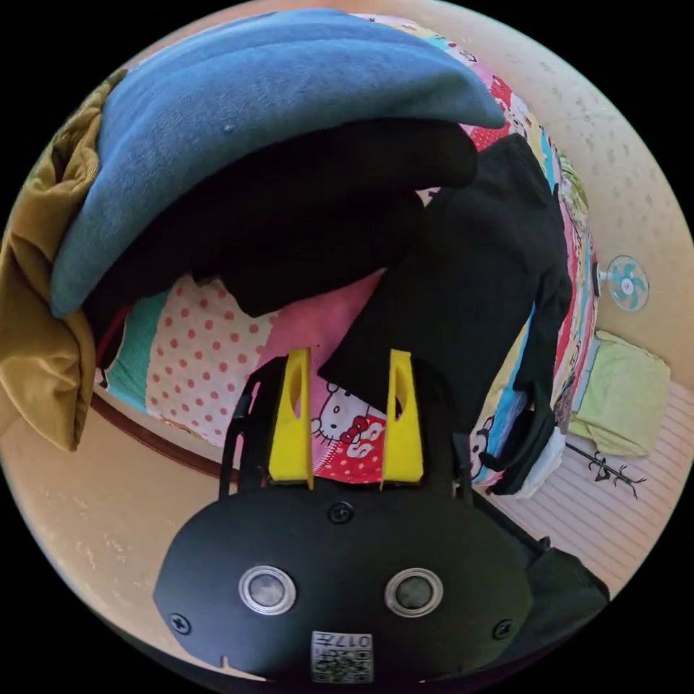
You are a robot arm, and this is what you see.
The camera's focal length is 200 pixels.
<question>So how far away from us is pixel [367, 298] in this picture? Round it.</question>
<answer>~22cm.</answer>
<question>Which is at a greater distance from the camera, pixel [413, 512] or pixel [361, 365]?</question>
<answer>Pixel [361, 365].</answer>
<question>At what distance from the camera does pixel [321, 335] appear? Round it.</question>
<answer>~21cm.</answer>
